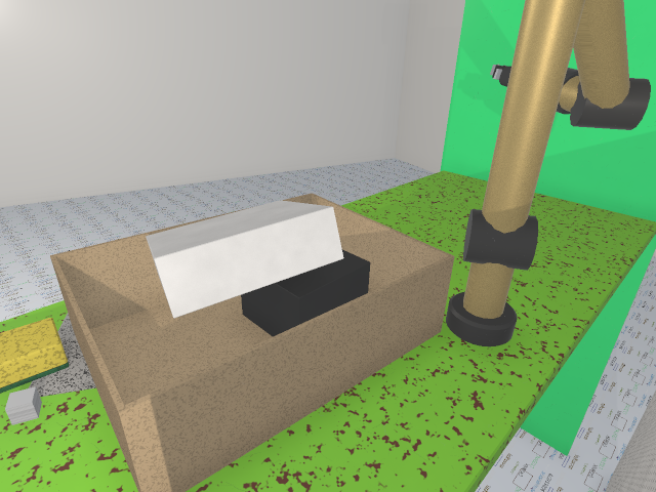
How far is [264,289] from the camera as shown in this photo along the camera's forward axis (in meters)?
0.525

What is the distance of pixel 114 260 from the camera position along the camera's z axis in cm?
54.3

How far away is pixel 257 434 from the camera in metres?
0.397

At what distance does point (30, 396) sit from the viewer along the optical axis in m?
0.426

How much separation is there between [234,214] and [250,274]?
158 millimetres

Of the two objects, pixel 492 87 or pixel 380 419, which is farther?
pixel 492 87

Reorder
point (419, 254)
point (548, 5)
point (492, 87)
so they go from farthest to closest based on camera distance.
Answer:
1. point (492, 87)
2. point (419, 254)
3. point (548, 5)

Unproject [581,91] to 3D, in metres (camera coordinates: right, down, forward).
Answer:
(0.367, -0.223, 0.591)

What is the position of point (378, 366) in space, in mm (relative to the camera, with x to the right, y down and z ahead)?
(62, 147, 498)

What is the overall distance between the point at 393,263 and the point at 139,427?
0.397m

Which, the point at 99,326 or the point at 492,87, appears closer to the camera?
the point at 99,326

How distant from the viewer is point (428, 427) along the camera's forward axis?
430 mm

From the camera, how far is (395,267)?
0.603 meters

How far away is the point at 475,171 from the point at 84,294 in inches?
42.85

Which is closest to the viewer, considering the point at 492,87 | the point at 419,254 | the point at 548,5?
the point at 548,5

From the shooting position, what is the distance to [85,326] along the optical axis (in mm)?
376

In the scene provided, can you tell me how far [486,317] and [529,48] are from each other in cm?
32.4

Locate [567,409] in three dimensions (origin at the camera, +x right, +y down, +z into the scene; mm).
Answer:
(742, 507, 1267)

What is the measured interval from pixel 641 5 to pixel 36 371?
1.267 m

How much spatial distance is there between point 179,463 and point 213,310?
275mm

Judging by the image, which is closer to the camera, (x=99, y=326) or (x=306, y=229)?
(x=306, y=229)

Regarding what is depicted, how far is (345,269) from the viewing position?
0.540 meters

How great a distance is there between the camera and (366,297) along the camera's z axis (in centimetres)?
43.1
